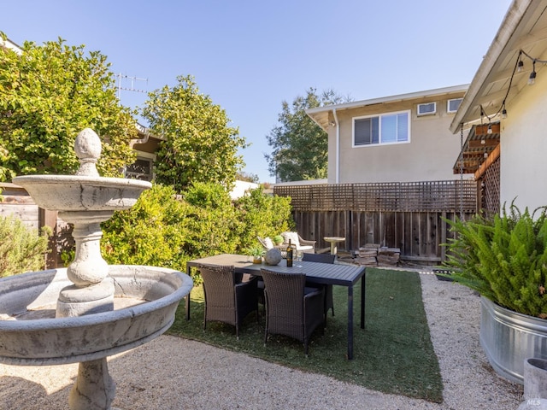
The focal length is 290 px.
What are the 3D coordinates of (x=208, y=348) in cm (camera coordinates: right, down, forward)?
(-76, 168, 342)

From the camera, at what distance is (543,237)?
2.71 metres

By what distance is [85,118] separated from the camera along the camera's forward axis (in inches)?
206

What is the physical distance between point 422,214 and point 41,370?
909 cm

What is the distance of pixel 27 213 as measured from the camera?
3.98m

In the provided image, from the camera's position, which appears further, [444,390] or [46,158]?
[46,158]

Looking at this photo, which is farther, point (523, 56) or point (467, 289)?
point (467, 289)

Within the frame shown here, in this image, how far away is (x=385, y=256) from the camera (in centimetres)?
841

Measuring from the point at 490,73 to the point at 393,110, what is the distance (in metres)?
8.29

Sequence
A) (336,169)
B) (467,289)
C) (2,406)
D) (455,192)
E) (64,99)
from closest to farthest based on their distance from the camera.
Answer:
(2,406) → (64,99) → (467,289) → (455,192) → (336,169)

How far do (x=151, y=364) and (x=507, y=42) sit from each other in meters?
4.58

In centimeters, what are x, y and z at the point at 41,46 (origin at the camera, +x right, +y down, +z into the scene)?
(-427, -292, 539)

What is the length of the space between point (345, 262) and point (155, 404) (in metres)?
7.24

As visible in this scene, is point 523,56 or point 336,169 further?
point 336,169

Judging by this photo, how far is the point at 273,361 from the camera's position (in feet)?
10.2

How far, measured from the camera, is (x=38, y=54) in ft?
16.3

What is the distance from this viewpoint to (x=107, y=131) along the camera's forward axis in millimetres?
6328

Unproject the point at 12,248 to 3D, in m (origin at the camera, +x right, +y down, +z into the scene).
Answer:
(-3.14, 0.52, 3.52)

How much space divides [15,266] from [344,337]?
4.13 metres

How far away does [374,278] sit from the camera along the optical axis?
266 inches

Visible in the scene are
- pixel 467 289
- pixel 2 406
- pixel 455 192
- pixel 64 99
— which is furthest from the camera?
pixel 455 192

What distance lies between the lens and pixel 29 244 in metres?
3.74

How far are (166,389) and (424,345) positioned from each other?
2886mm
